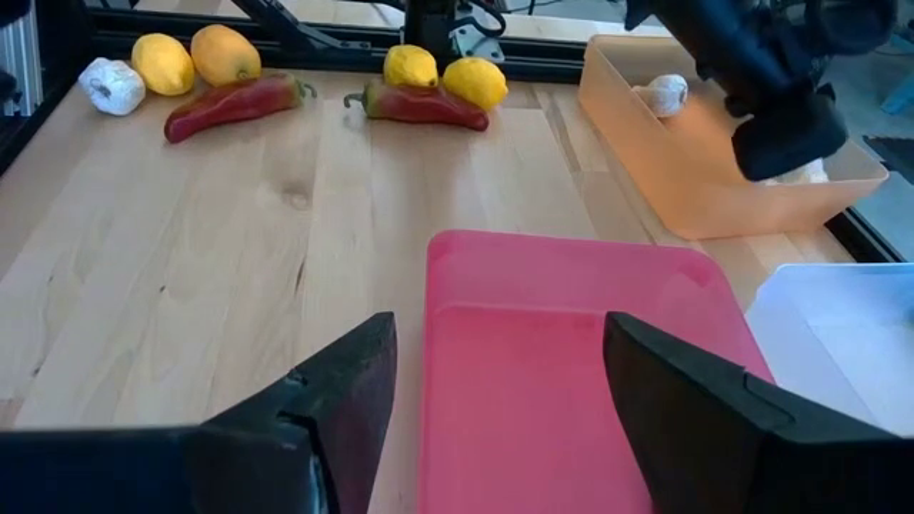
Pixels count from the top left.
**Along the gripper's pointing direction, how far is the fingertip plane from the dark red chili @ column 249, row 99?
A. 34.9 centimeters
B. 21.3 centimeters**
A

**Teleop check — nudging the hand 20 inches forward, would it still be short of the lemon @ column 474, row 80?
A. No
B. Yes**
A

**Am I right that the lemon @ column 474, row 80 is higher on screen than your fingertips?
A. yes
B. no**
A

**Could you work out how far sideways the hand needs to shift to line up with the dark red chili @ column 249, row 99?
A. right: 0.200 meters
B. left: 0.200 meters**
B

